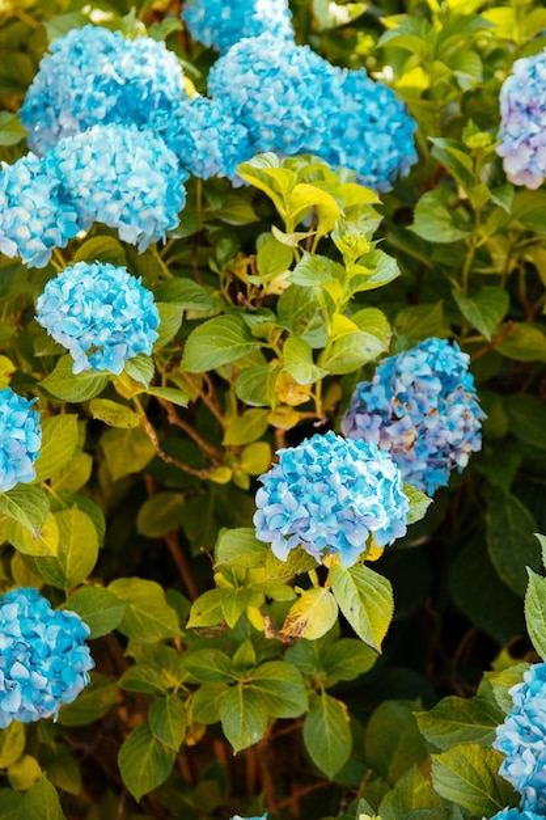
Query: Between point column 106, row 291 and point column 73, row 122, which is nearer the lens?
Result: Point column 106, row 291.
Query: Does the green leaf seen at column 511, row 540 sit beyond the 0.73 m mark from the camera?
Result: Yes.
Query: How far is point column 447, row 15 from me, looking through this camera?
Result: 1.66 m.
